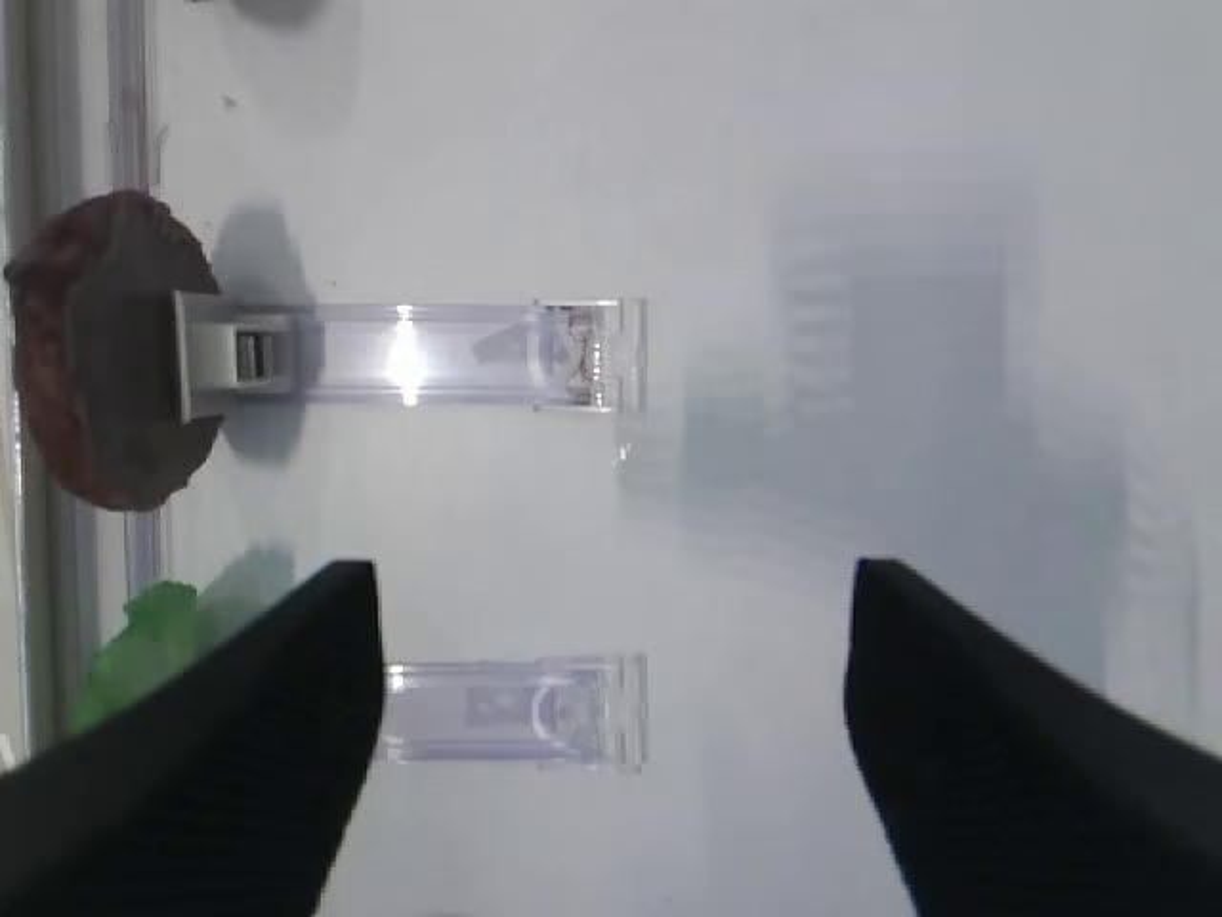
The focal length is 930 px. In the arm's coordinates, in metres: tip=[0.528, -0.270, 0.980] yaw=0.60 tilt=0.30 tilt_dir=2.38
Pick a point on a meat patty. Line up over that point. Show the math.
Meat patty: at (98, 354)
Going straight down, the gripper lands at: (647, 455)
Offset right in the picture ≈ -0.138 m
Offset up in the picture ≈ 0.034 m
Picture right, in the arm's axes = (cos(yaw), sin(yaw)) = (cos(0.60), sin(0.60)) = (0.825, 0.565)
Picture up, in the arm's axes = (-sin(yaw), cos(yaw)) = (-0.565, 0.825)
Move = offset right × picture right + offset up × picture up = -0.138 × (0.825, 0.565) + 0.034 × (-0.565, 0.825) = (-0.133, -0.050) m
New position = tip + move = (0.528, -0.270) + (-0.133, -0.050) = (0.395, -0.320) m
Length of the move = √((-0.133)² + (-0.050)²) = 0.142 m
Already lined up (within 0.02 m)? 0.142 ≥ 0.02, so no
